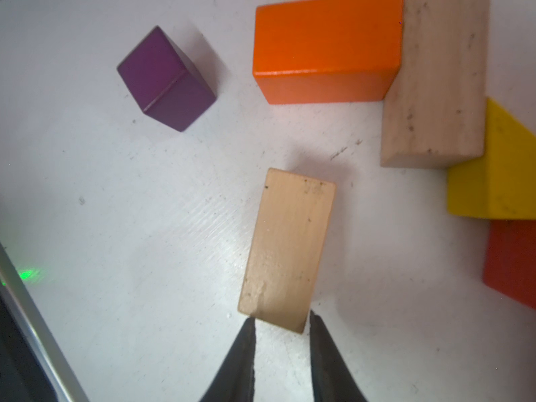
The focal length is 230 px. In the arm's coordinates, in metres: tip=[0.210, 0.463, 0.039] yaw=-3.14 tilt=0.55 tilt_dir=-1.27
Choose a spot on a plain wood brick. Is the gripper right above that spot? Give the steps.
Plain wood brick: at (287, 250)
Where the gripper would land: (287, 329)
Error right in the image: about 0.001 m
Error up in the image: about 0.032 m
Image right, in the arm's axes = (cos(yaw), sin(yaw)) = (cos(-3.14), sin(-3.14)) = (-1.000, -0.002)
Image up, in the arm's axes = (-sin(yaw), cos(yaw)) = (0.002, -1.000)
Move = error right * image right + error up * image up = 0.001 * (-1.000, -0.002) + 0.032 * (0.002, -1.000) = (-0.001, -0.032) m
Goal = tip + move = (0.210, 0.463) + (-0.001, -0.032) = (0.209, 0.431) m
Length of the move = sqrt((-0.001)^2 + (-0.032)^2) = 0.032 m
Lined up (within 0.02 m)? 0.032 >= 0.02, so no
